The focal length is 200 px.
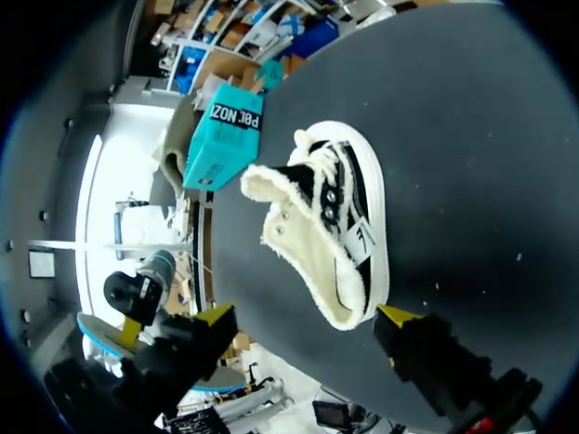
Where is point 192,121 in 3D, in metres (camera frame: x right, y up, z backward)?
(-1.020, 1.016, -1.688)

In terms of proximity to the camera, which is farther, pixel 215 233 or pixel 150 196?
pixel 150 196

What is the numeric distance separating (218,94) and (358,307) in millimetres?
555

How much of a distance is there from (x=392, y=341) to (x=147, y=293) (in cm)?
34.5

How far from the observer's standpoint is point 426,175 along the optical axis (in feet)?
0.552

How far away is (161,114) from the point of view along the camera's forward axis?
2884 millimetres

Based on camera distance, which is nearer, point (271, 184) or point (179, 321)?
point (179, 321)

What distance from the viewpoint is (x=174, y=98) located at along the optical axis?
9.498ft

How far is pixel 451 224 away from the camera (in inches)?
5.60

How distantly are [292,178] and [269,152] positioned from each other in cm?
30.9

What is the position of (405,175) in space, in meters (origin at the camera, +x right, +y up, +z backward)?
(0.130, 0.050, -0.189)

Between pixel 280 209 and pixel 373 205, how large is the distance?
10.2 cm

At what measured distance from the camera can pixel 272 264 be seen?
1.247 feet

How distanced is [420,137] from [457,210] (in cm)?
9.3

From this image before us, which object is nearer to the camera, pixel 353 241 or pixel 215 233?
pixel 353 241

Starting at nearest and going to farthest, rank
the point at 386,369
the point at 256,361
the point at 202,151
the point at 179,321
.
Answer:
the point at 179,321 < the point at 386,369 < the point at 202,151 < the point at 256,361

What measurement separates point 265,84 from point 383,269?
1.755 meters

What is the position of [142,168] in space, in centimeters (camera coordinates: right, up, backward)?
(-258.5, 90.0, -263.5)

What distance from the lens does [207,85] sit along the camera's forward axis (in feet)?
5.035

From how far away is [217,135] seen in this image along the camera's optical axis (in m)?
0.416

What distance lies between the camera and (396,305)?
178mm

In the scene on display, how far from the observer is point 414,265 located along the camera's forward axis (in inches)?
6.68

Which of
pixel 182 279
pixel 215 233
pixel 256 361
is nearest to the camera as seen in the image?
pixel 215 233
